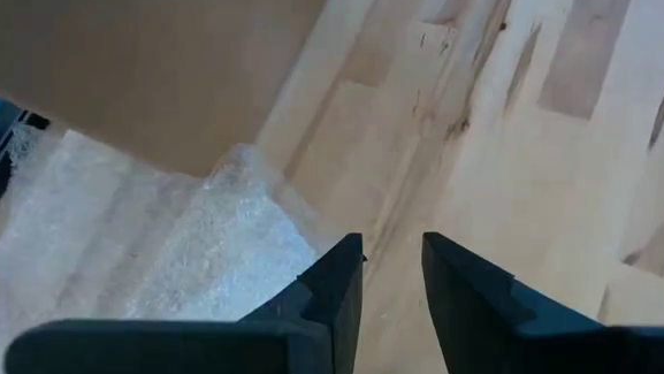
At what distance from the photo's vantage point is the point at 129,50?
9.45 inches

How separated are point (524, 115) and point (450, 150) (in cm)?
6.8

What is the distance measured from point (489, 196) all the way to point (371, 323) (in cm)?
14.1

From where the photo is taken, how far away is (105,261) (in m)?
0.358

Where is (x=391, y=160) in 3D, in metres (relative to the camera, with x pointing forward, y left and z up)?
(0.330, -0.053, 0.024)

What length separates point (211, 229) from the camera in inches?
13.64

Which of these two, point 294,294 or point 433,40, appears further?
point 433,40

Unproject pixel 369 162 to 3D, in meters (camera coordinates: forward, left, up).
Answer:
(0.335, -0.034, 0.022)

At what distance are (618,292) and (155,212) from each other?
0.393 metres

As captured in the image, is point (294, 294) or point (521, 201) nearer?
point (294, 294)

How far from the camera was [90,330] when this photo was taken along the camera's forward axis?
3.7 cm

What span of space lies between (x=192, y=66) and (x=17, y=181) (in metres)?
0.280

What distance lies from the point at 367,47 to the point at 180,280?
0.279 metres

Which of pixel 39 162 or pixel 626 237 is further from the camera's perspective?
pixel 39 162

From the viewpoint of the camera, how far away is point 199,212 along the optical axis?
0.354 m

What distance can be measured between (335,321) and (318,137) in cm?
29.7

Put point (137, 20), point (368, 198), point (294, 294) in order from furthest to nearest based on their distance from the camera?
1. point (368, 198)
2. point (137, 20)
3. point (294, 294)

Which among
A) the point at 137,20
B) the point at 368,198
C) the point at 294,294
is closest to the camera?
the point at 294,294

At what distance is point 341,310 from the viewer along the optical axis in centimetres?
6.7

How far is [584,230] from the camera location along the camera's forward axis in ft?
0.893

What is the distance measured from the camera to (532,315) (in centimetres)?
6.0

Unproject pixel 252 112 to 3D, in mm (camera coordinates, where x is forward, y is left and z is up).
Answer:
(355, 74, 70)

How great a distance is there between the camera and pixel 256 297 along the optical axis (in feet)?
1.049
